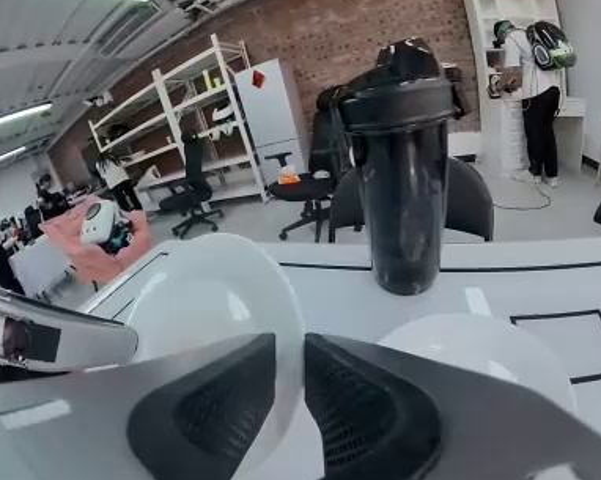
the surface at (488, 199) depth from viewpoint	49.0 cm
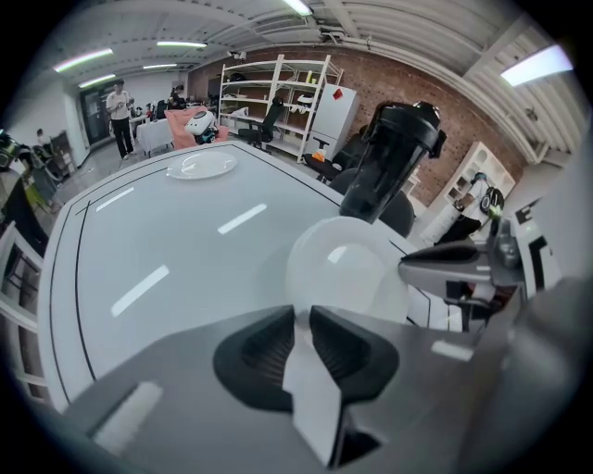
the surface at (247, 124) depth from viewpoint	307.5 cm
